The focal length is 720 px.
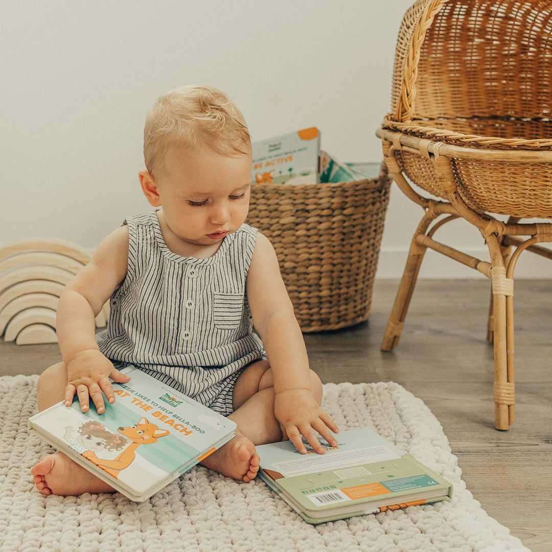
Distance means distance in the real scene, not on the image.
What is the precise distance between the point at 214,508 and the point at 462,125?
3.28 feet

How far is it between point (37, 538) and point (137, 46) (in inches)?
53.0

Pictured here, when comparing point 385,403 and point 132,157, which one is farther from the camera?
point 132,157

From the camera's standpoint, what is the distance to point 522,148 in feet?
3.48

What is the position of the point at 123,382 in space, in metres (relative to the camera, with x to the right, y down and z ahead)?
(-0.21, 0.15, 0.99)

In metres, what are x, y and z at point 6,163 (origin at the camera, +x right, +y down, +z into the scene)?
(-0.69, -0.29, 1.86)

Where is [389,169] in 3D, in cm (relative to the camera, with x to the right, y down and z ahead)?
(21, -20, 133)

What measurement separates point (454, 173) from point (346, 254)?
1.44 feet

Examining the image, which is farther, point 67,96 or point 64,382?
point 67,96

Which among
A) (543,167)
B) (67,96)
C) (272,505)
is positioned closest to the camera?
(272,505)

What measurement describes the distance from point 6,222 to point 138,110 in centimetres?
46

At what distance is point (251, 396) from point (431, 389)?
1.28ft

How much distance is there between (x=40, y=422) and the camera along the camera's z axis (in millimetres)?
892

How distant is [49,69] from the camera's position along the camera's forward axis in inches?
71.3

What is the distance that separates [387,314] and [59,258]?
76 centimetres

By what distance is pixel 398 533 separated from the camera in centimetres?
82

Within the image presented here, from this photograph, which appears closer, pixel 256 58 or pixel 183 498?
pixel 183 498

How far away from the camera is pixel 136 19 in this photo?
1.80m

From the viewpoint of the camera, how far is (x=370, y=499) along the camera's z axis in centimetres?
85

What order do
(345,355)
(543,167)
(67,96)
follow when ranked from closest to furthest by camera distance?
(543,167) → (345,355) → (67,96)

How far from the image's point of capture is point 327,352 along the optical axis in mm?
1470

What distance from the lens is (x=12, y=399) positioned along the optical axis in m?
1.18

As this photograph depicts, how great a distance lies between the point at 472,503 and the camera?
890 millimetres
